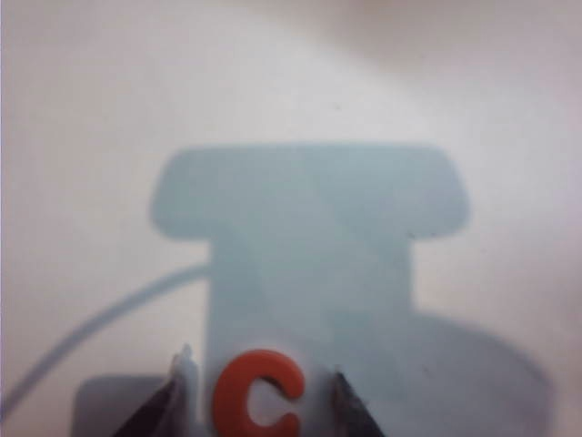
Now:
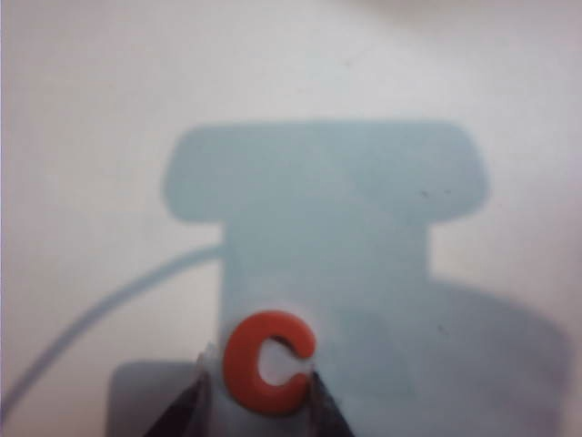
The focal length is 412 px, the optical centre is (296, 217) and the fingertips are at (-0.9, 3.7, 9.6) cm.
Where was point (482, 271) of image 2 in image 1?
[464, 307]
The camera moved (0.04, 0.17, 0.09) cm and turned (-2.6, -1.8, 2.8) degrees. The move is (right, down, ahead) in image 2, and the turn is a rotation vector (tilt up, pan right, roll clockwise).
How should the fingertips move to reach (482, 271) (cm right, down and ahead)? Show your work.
Same point in image 1: (464, 307)
Lens distortion: small
Without the rotation = (464, 307) rotated by (2.6, 1.8, -2.8) degrees = (482, 280)
Parallax in y = 280 - 271 = 9 px, too small to triangulate
Estimated depth ≈ 9.8 cm
Right of the camera = (x - centre x) * depth / focal length = (482 - 296) * 9.8 / 412 = 4.4 cm
Down from the camera = (y - centre y) * depth / focal length = (271 - 217) * 9.8 / 412 = 1.3 cm
From the fingertips = (right, down, depth) - fingertips = (4.4, 1.3, 9.8) - (-0.9, 3.7, 9.6) = (5.3, -2.4, 0.2) cm
Would the fingertips close on that exact spot? no
